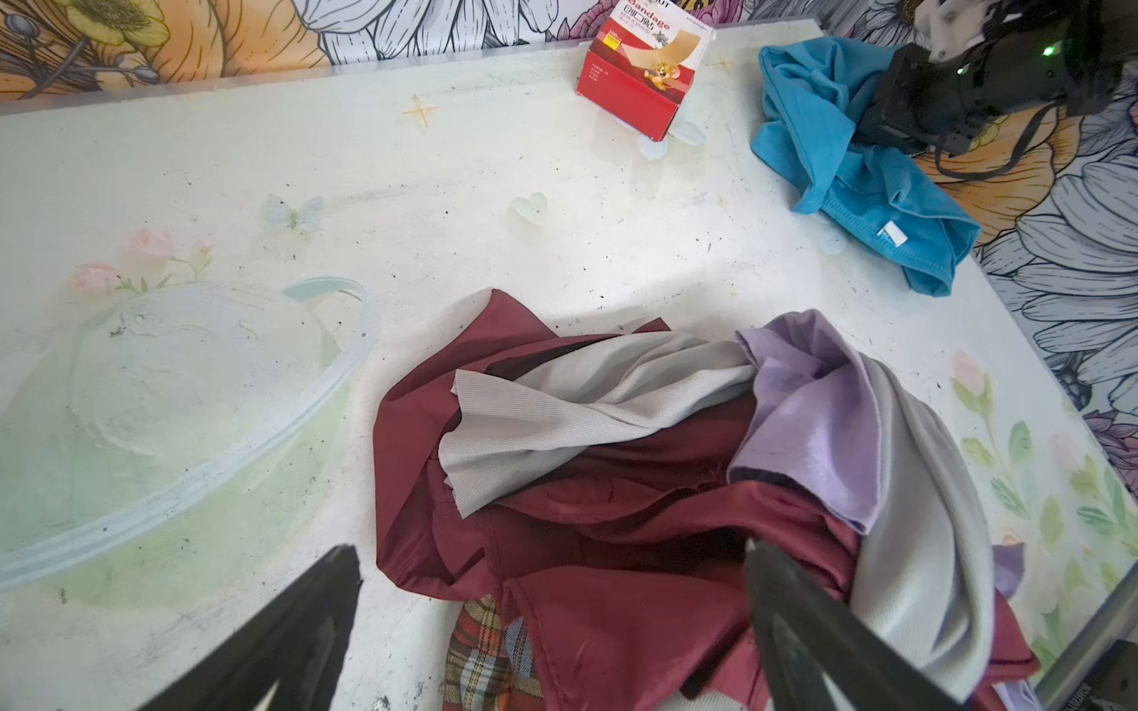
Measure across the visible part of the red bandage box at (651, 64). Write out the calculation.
Actual span ~ 10.4 cm
Opposite edges: (598, 33), (690, 88)
Span in the image = sqrt((690 - 598)**2 + (88 - 33)**2) = 107 px
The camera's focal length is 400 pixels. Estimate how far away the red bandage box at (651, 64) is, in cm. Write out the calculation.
Depth = focal length * actual span / span in the image = 400 * 10.4 / 107 = 38.9 cm
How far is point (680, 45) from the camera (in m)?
0.420
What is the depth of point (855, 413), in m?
0.220
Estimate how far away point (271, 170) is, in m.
0.326
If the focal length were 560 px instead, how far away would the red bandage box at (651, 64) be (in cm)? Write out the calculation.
Depth = focal length * actual span / span in the image = 560 * 10.4 / 107 = 54.4 cm
